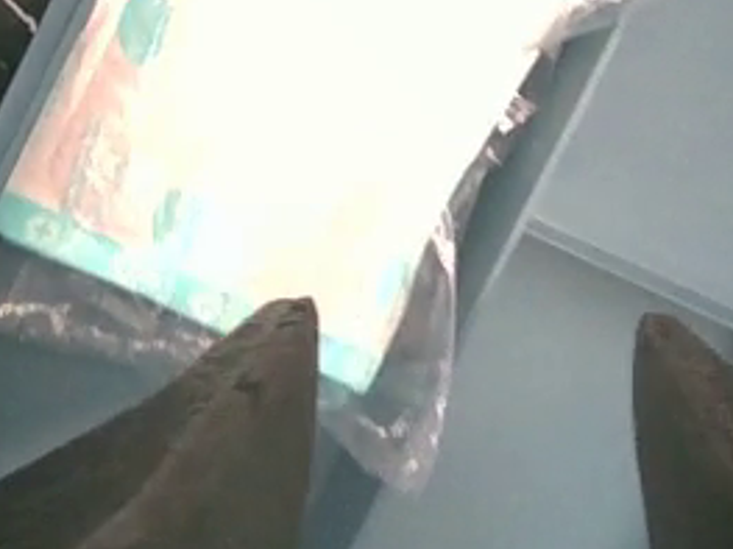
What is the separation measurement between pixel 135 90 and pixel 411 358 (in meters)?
0.062

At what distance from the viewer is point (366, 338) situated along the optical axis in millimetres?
201

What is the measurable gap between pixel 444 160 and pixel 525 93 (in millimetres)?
18

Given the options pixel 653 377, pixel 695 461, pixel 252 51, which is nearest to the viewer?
pixel 695 461

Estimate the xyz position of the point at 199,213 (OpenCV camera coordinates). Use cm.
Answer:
(-2.6, -1.0, 19.6)

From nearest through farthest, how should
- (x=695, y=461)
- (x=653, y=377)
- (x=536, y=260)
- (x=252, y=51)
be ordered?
(x=695, y=461), (x=653, y=377), (x=252, y=51), (x=536, y=260)

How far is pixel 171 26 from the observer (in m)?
0.189

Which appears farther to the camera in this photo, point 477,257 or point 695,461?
point 477,257

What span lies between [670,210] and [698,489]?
0.419ft

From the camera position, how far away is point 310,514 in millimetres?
220

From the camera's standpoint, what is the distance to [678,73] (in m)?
0.217

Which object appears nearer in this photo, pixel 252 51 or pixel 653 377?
pixel 653 377

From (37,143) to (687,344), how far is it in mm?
110

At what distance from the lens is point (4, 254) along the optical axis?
0.196 m

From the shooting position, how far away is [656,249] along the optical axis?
227mm

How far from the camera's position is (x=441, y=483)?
0.756 ft

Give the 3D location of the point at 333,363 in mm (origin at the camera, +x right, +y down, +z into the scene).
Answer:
(-5, 14, 201)

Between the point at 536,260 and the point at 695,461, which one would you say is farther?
the point at 536,260

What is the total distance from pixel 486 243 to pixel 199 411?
0.100 meters

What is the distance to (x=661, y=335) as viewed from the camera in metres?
0.132

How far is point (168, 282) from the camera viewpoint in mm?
198

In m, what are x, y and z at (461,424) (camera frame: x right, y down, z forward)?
(0.018, 0.028, 0.228)
